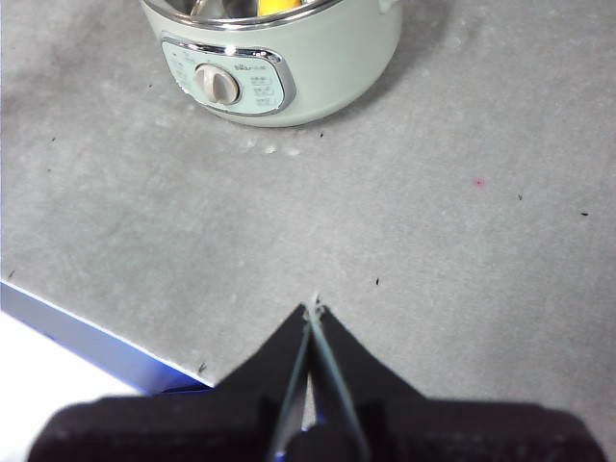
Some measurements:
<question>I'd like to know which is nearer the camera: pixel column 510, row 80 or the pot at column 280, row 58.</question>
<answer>the pot at column 280, row 58</answer>
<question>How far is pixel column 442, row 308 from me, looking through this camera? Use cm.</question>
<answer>35.2cm</answer>
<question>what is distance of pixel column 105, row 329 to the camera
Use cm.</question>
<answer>37.9cm</answer>
